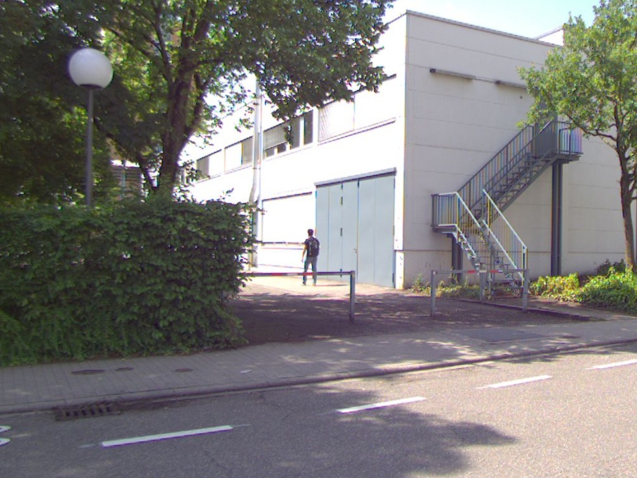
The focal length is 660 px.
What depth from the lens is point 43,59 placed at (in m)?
11.4

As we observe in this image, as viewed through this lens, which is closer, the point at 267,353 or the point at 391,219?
the point at 267,353

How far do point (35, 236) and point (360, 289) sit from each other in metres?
10.4

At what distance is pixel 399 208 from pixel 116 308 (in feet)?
37.8

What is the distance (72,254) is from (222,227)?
191cm

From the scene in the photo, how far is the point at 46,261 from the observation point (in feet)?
28.4

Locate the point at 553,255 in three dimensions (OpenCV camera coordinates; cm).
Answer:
(764, 52, 2073)

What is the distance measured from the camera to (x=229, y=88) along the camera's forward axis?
670 inches

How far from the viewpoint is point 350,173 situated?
21801 millimetres

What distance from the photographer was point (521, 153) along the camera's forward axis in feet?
69.1

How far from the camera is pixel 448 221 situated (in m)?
19.8

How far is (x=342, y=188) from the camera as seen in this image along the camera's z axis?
22.4 m

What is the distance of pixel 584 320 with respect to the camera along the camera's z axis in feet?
39.7

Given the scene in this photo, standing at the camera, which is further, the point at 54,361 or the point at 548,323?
the point at 548,323

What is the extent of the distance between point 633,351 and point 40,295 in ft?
26.1

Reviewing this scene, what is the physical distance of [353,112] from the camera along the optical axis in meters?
22.2

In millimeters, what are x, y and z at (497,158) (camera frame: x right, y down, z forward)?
(5716, -2465, 20628)

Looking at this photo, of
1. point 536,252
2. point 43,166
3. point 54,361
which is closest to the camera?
point 54,361

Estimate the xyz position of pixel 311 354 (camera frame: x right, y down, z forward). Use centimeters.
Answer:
(-8, 144, 868)

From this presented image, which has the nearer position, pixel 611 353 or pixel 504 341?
pixel 611 353

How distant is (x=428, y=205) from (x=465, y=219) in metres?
1.32

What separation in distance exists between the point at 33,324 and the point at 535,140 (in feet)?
56.0

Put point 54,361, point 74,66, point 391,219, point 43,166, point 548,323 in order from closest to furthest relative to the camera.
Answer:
point 54,361 < point 74,66 < point 548,323 < point 43,166 < point 391,219
